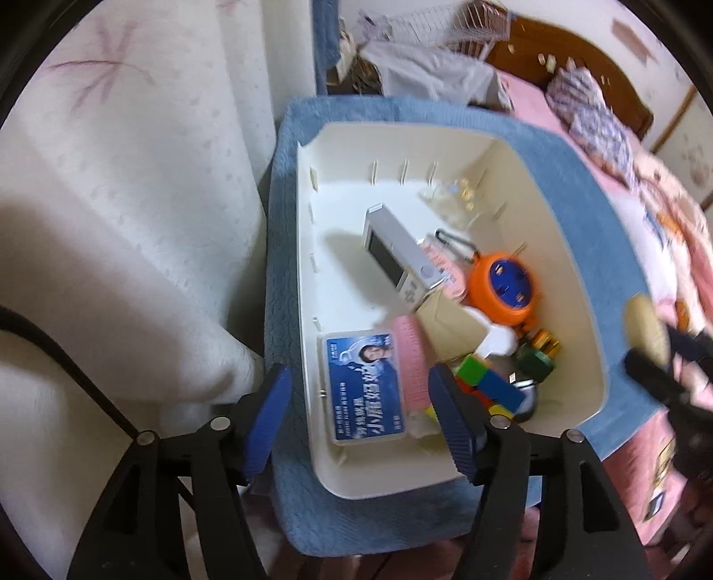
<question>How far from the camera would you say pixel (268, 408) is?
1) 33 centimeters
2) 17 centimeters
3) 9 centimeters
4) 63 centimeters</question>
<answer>3</answer>
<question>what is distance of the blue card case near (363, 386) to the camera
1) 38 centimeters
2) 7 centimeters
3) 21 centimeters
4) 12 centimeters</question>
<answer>3</answer>
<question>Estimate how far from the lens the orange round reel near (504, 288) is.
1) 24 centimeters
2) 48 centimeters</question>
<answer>1</answer>
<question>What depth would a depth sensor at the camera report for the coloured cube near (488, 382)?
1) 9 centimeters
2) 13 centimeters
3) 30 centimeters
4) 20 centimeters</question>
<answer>4</answer>
